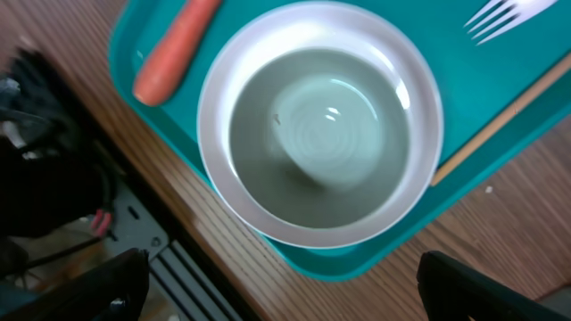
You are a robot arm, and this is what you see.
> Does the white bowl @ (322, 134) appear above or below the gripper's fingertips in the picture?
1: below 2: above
2
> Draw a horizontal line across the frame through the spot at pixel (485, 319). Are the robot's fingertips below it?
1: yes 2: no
2
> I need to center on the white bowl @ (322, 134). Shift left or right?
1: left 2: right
2
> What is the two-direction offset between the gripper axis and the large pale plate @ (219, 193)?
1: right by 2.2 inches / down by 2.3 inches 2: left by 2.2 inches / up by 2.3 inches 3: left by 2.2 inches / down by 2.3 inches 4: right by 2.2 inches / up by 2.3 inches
3
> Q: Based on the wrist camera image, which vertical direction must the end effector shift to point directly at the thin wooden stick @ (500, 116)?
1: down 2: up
2
